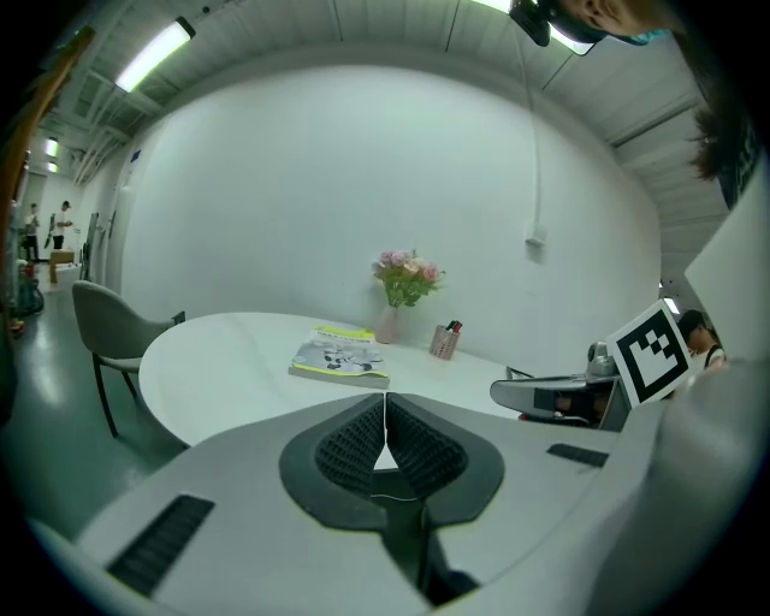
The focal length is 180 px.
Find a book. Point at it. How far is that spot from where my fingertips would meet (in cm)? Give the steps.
Where the fingertips would meet: at (398, 390), depth: about 11.0 cm
Book: at (338, 356), depth: about 38.7 cm
Ahead = object depth - fingertip depth = 38.7 - 11.0 = 27.7 cm
Right of the fingertips: about -11.1 cm
Down from the fingertips: about 5.8 cm
Distance = sqrt(ahead^2 + right^2 + down^2) = sqrt(27.7^2 + (-11.1)^2 + 5.8^2) = 30.4 cm
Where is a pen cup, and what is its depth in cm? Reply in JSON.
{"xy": [445, 341], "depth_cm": 57.9}
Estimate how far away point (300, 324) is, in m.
0.56
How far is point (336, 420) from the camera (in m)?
0.07
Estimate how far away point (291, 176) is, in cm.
66.0
